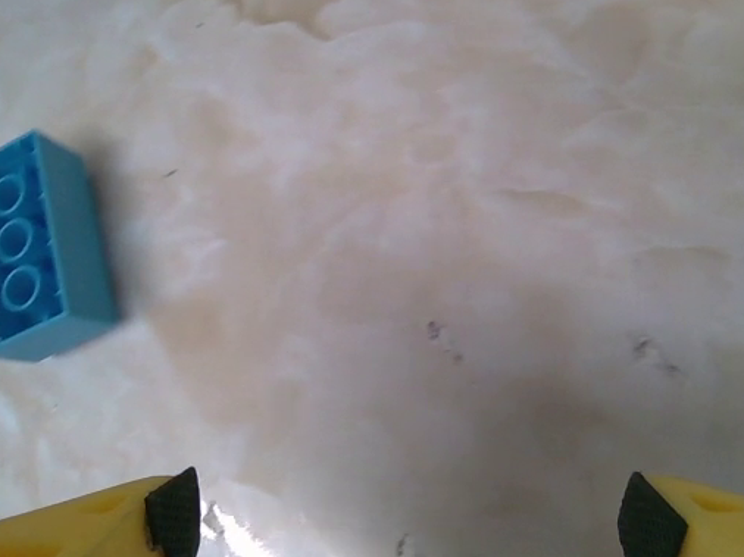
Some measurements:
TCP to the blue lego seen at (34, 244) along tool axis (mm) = 91
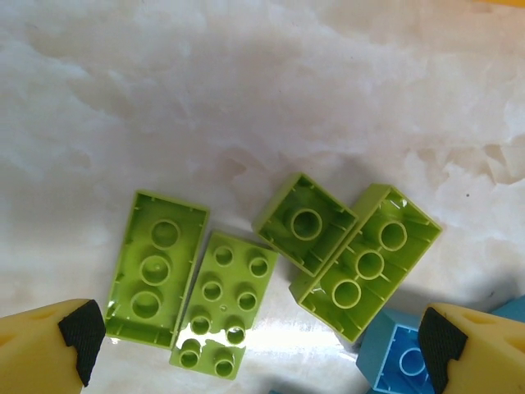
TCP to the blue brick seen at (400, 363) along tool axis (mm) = 27
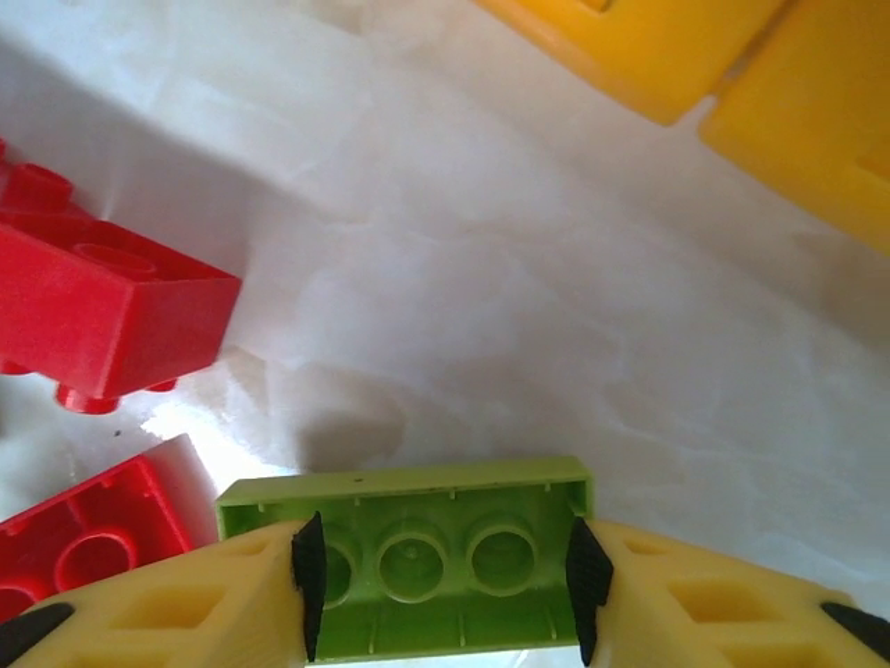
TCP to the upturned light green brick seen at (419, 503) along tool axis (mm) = 9
